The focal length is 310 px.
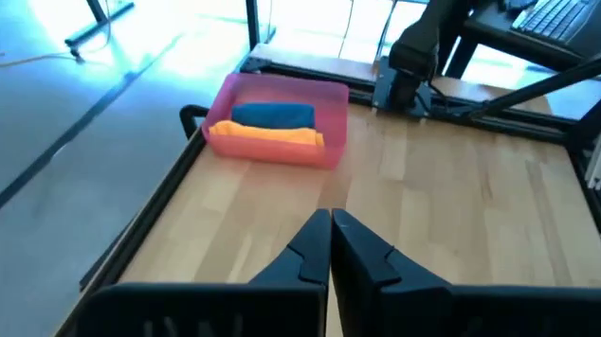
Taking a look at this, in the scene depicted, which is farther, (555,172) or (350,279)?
(555,172)

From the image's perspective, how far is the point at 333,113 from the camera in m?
0.632

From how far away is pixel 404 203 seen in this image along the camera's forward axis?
52.9 cm

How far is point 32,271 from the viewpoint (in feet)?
4.391

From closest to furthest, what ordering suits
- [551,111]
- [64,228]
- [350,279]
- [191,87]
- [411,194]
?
[350,279] → [411,194] → [551,111] → [64,228] → [191,87]

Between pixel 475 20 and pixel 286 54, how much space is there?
1.769ft

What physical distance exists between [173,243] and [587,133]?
2.635 ft

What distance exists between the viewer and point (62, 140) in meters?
1.851

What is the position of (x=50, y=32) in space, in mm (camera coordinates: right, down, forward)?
(-2153, -1173, 2650)

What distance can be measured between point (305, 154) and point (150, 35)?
277.1 centimetres

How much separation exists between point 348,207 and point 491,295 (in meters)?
0.494

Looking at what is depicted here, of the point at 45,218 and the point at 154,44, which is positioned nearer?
the point at 45,218

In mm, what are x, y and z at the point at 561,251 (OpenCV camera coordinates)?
(414, 131, 476)

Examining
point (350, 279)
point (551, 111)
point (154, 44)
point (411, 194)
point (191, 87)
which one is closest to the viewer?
point (350, 279)

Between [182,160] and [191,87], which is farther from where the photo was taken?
[191,87]

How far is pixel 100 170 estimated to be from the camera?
171.0 centimetres

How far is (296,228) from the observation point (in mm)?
494

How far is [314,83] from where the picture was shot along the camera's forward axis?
64.3cm

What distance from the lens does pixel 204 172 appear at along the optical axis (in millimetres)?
565

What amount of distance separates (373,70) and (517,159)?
0.379 metres

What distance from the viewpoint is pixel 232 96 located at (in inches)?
25.27

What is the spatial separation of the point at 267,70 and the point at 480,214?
568mm

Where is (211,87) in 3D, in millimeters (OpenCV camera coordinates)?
(-641, -587, 2231)
